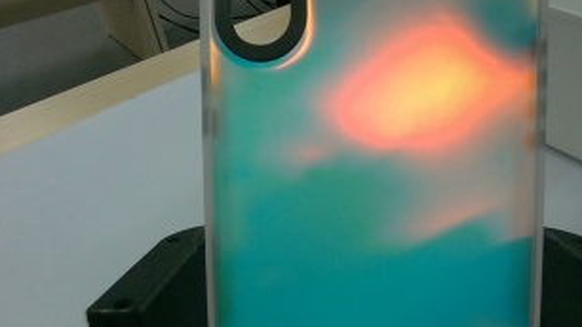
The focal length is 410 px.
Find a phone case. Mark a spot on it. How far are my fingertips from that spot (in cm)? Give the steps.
Where the fingertips would meet: pixel (371, 248), depth ≈ 11.4 cm
Phone case: pixel (371, 166), depth ≈ 7.4 cm
Forward = object depth - fingertip depth = 7.4 - 11.4 = -4.0 cm
Right of the fingertips ≈ -0.3 cm
Down from the fingertips ≈ -1.7 cm
Distance = sqrt(forward^2 + right^2 + down^2) = sqrt((-4.0)^2 + (-0.3)^2 + (-1.7)^2) = 4.4 cm
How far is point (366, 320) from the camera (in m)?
0.076
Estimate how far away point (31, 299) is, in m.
0.227
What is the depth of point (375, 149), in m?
0.074
